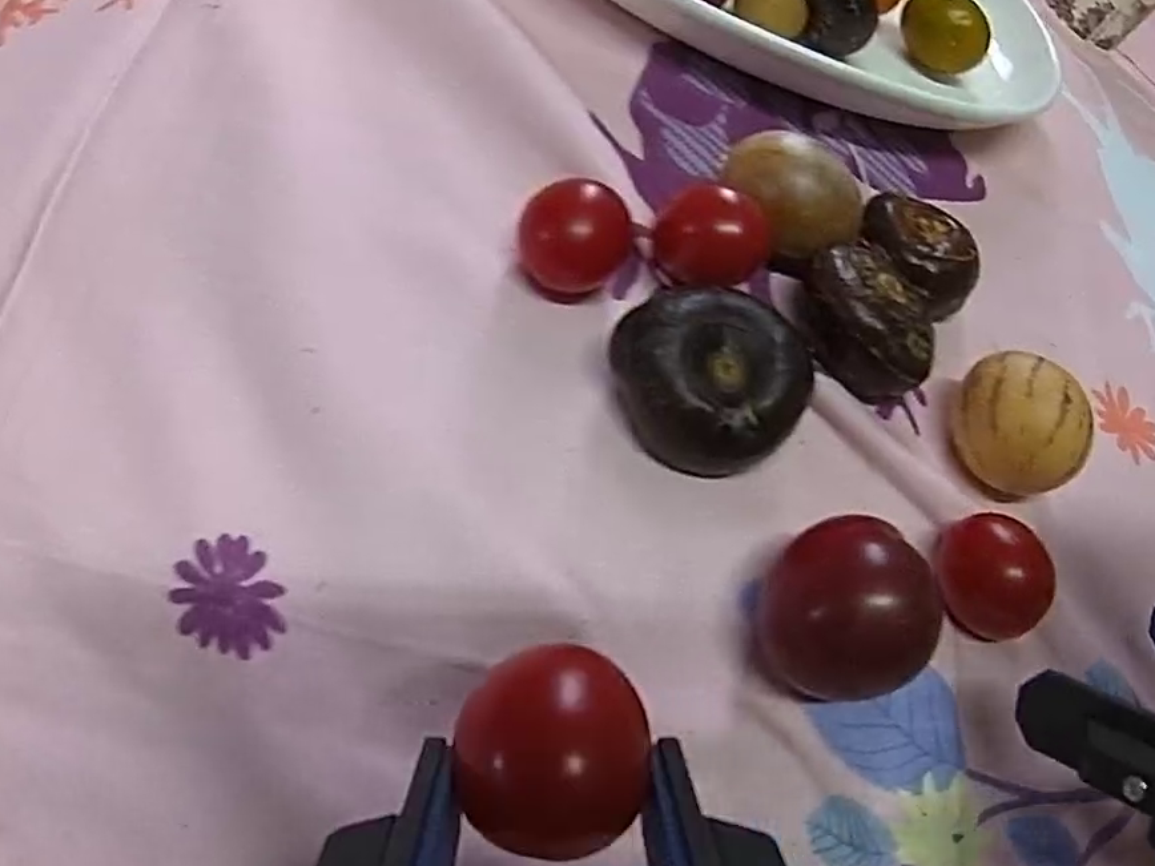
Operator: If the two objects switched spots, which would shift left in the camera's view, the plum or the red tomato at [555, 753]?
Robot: The plum.
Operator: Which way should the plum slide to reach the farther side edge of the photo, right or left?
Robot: Left.
